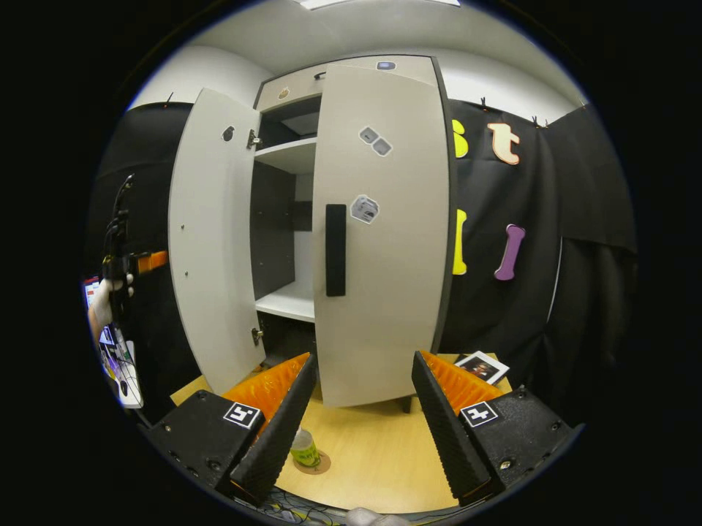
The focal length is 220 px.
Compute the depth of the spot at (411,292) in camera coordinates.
40.9cm, roughly.
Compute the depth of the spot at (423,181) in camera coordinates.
37.2cm, roughly.
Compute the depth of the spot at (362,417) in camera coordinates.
48.6cm, roughly.
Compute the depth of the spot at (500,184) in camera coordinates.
78.3cm, roughly.
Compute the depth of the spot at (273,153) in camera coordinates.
49.7cm, roughly.
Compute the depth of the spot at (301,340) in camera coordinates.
65.7cm, roughly.
